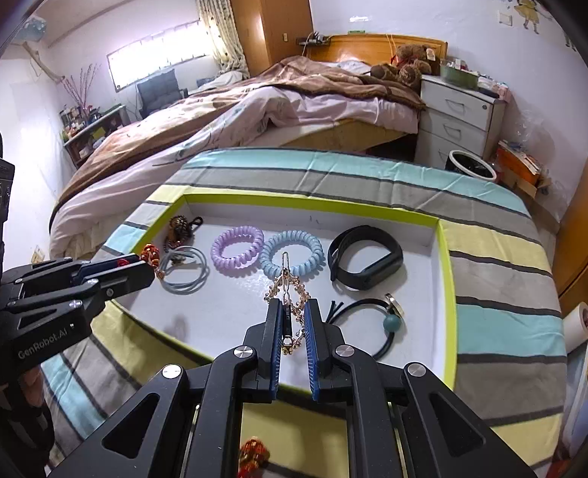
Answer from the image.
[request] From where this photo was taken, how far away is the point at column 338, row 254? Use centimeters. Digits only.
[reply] 18.3
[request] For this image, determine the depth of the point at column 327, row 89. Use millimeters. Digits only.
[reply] 847
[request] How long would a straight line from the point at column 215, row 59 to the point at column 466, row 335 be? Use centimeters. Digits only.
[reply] 311.6
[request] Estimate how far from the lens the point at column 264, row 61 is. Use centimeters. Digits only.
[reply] 183.0
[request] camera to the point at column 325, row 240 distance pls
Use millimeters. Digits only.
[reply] 214
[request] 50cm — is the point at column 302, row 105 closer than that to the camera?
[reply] No.
